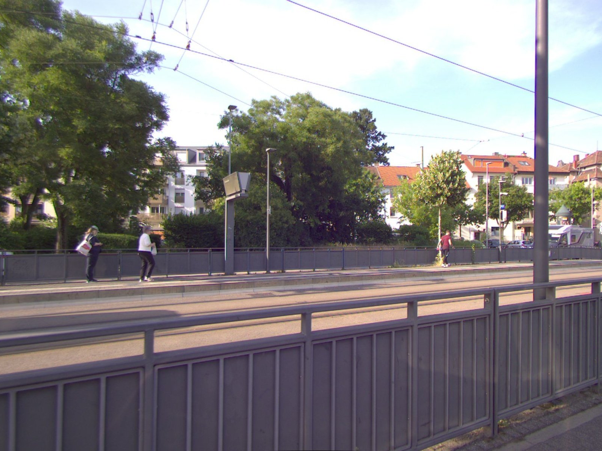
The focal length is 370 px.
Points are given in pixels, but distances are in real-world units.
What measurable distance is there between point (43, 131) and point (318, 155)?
15.2 metres

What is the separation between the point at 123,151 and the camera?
18254 millimetres

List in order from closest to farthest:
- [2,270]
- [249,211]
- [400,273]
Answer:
[2,270], [400,273], [249,211]

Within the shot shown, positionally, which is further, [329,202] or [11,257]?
[329,202]

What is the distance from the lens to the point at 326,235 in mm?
31812

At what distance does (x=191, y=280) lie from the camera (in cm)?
1038

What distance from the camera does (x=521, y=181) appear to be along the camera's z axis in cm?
5330

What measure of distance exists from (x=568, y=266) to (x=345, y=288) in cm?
1501

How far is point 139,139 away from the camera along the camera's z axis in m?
19.9

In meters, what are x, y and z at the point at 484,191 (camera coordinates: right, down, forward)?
(27.71, -4.95, 54.69)

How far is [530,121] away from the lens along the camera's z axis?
2913mm

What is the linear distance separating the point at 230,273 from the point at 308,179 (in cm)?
1545

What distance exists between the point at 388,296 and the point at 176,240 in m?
15.6

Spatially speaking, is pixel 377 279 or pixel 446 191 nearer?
pixel 377 279

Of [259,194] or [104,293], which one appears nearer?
[104,293]

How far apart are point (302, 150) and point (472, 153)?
56.0 metres

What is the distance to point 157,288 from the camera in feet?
32.6

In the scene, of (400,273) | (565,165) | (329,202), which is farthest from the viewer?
(565,165)

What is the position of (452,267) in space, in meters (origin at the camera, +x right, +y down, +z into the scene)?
(6.32, 1.70, 15.18)

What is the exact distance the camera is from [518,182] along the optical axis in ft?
211

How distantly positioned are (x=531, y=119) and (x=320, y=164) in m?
22.9

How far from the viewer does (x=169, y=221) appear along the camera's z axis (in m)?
22.3

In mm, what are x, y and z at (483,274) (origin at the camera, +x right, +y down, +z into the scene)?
(7748, 1984, 15355)
